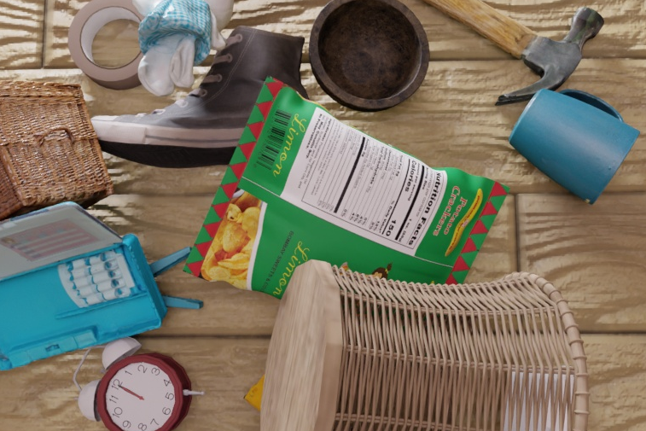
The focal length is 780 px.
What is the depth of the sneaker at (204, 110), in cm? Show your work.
Opposite edges: (114, 156), (303, 37)
Physical size parallel to the image plane ~ 22.1 cm
Size in the image = sqrt((303 - 114)**2 + (156 - 37)**2) = 223 px
Depth = focal length * physical size / size in the image = 780 * 22.1 / 223 = 77.3 cm
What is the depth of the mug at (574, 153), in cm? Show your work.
Opposite edges: (526, 106), (619, 168)
Physical size parallel to the image plane ~ 11.1 cm
Size in the image = sqrt((619 - 526)**2 + (168 - 106)**2) = 112 px
Depth = focal length * physical size / size in the image = 780 * 11.1 / 112 = 77.3 cm
